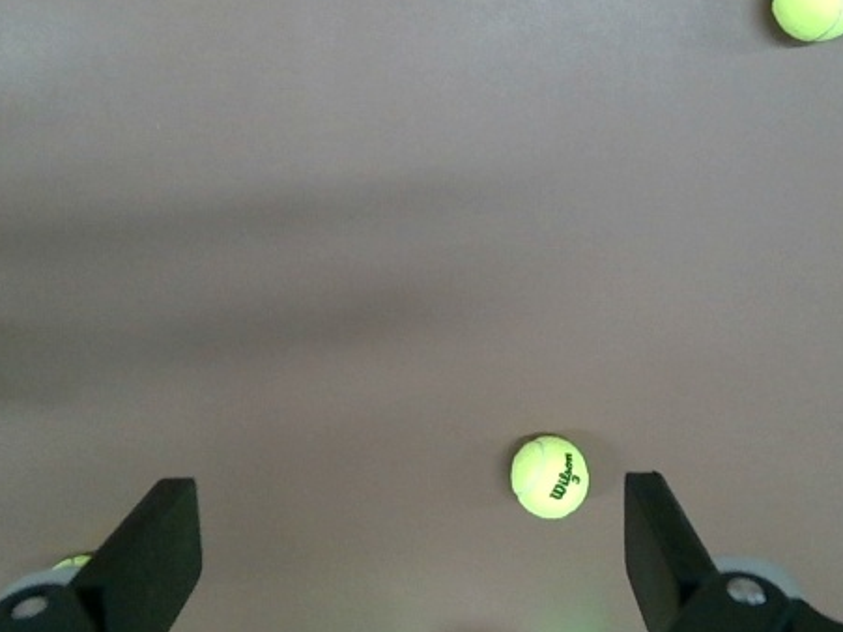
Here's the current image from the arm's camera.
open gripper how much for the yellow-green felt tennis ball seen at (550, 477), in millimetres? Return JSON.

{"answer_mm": 70}

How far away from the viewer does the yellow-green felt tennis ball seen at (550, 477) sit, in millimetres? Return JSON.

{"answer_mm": 609}

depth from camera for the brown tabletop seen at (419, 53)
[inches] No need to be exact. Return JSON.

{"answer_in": 24}

